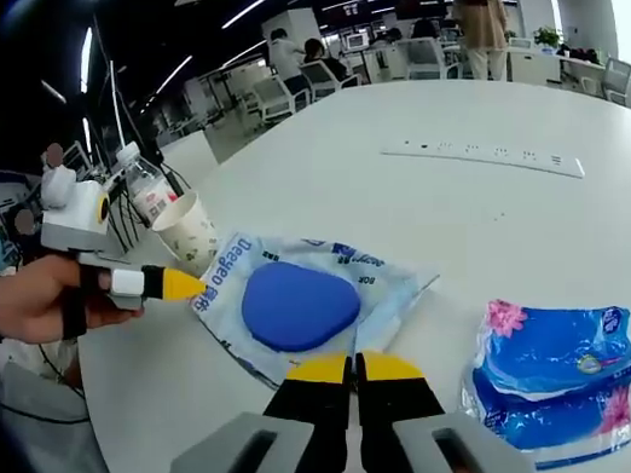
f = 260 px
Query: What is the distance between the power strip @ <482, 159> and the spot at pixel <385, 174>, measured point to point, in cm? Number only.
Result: 13.1
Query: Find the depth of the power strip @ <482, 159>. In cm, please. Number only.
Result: 26.1
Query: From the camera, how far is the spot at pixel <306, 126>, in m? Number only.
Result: 0.605
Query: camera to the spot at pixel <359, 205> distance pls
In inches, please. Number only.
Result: 10.8
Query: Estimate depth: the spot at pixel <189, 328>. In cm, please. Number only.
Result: 22.5
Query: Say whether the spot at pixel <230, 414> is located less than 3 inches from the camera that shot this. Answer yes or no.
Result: No.
